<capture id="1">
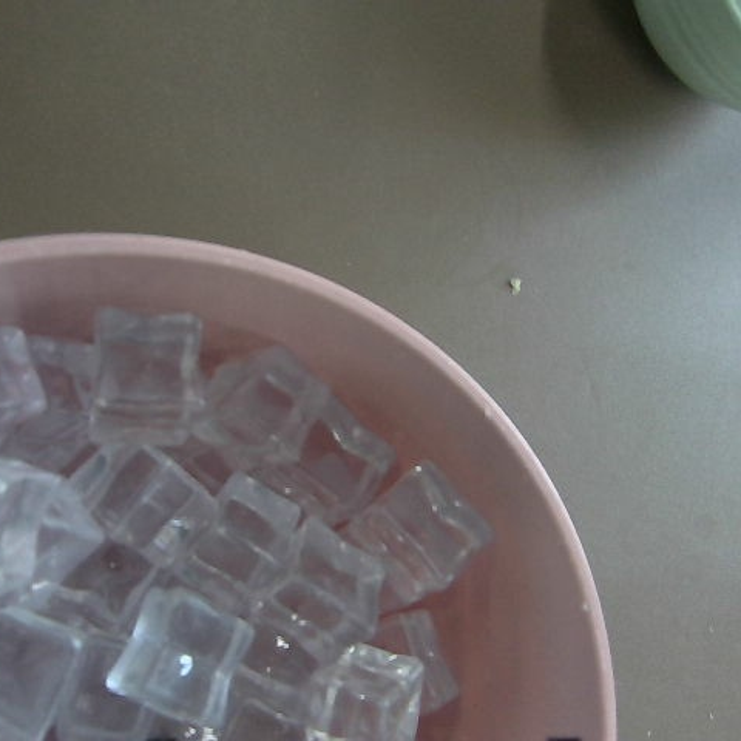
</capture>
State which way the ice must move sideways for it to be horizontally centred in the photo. Right.
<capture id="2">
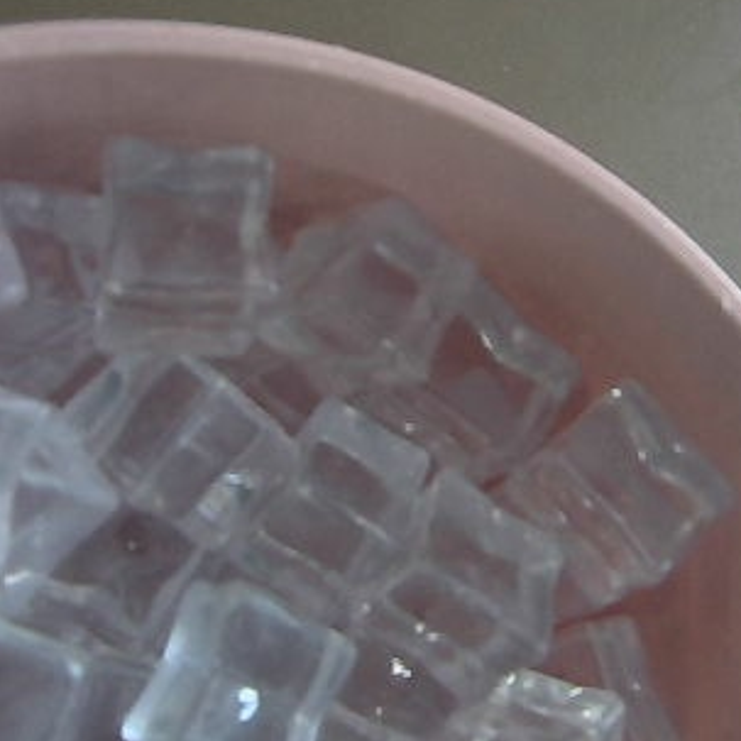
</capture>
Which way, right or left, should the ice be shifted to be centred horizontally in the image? Right.
